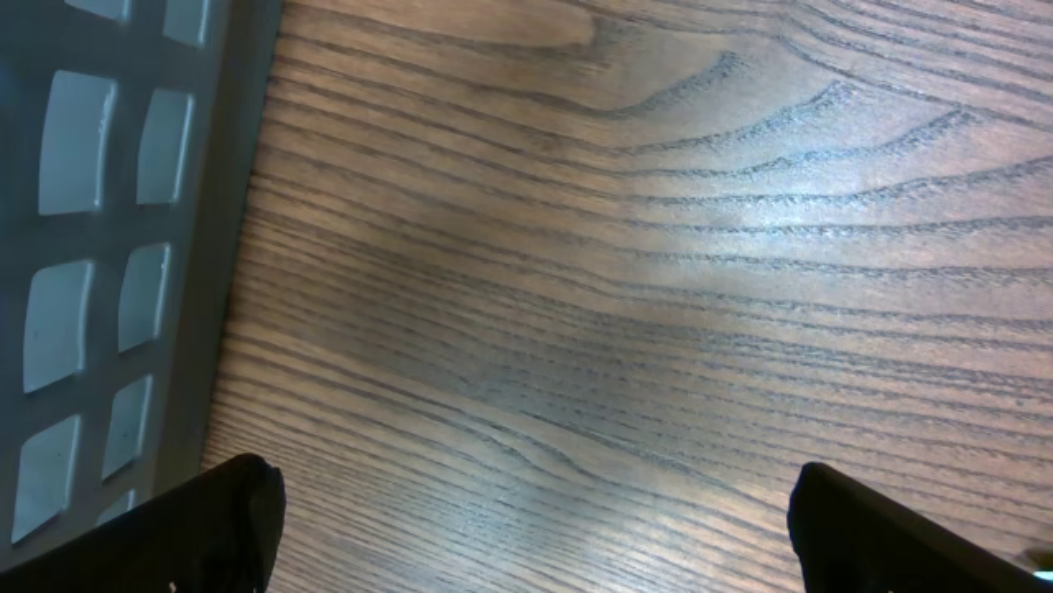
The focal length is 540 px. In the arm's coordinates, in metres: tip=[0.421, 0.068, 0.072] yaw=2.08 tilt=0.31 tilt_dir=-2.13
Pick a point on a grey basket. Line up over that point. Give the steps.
Grey basket: pixel (97, 246)
Where the gripper would land: (562, 361)
Gap right in the picture ≈ -0.090 m
Gap up in the picture ≈ 0.040 m
Picture right, in the arm's axes = (cos(yaw), sin(yaw)) = (cos(2.08), sin(2.08)) = (-0.487, 0.873)
Picture up, in the arm's axes = (-sin(yaw), cos(yaw)) = (-0.873, -0.487)
Move = gap right × picture right + gap up × picture up = -0.090 × (-0.487, 0.873) + 0.040 × (-0.873, -0.487) = (0.009, -0.098) m
Goal = tip + move = (0.421, 0.068) + (0.009, -0.098) = (0.430, -0.030) m
Length of the move = √(0.009² + (-0.098)²) = 0.098 m
Lined up before moving (within 0.02 m)? 0.098 ≥ 0.02, so no
